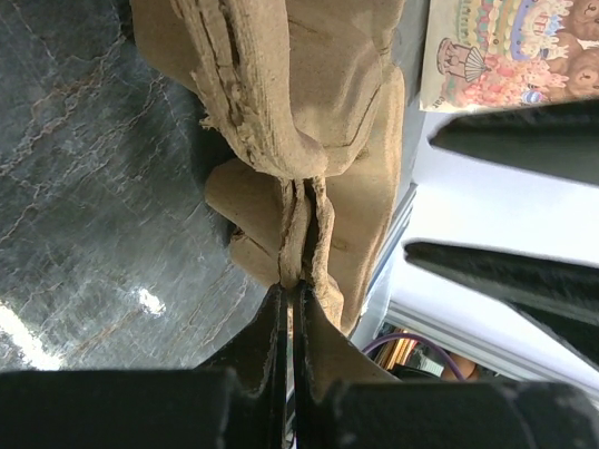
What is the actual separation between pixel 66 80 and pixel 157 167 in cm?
4.3

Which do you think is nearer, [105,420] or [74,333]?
[105,420]

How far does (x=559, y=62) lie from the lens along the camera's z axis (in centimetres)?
32.9

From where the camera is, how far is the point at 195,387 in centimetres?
3.3

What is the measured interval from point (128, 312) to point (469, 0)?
32.5cm

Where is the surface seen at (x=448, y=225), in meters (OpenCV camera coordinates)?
(0.225, 0.002, 0.661)

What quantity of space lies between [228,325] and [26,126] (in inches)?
6.27

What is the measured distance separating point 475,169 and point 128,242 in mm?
527

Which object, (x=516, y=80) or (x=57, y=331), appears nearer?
(x=57, y=331)

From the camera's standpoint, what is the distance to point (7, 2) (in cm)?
8.9

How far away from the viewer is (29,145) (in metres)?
0.103

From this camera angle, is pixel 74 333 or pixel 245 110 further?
pixel 74 333

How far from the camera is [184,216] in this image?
167 millimetres

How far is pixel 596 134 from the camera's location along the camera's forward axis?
0.087 m

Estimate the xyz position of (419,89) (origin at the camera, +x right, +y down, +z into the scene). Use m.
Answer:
(0.119, -0.134, 0.438)

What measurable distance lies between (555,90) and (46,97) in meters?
0.369

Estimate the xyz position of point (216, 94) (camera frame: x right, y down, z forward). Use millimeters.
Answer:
(-16, -25, 84)

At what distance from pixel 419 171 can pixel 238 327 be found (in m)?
0.445

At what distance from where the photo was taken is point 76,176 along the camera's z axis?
117 mm

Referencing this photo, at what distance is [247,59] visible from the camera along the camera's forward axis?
0.074 meters

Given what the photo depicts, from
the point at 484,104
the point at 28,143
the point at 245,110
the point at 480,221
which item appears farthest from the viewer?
the point at 480,221

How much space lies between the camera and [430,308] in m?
0.804

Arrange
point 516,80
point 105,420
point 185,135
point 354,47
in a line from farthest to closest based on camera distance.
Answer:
point 516,80, point 185,135, point 354,47, point 105,420
